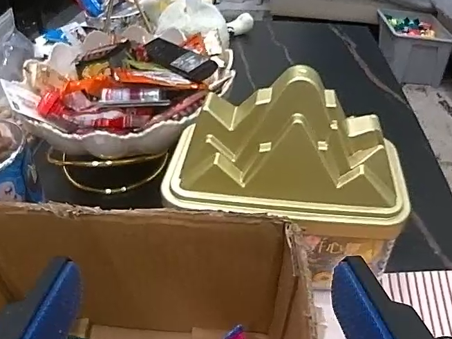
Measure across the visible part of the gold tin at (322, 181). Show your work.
Physical span ≈ 18.9 cm
Endpoints: (199, 114), (404, 225)
Apparent span = √((404 - 199)² + (225 - 114)²) = 233 px
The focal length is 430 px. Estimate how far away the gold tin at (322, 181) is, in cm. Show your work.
Depth = focal length × physical span / apparent span = 430 × 18.9 / 233 = 34.9 cm
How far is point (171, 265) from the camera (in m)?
0.280
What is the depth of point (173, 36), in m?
0.610
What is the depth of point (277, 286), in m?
0.287
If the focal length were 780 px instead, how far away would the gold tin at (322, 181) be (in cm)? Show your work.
Depth = focal length × physical span / apparent span = 780 × 18.9 / 233 = 63.3 cm
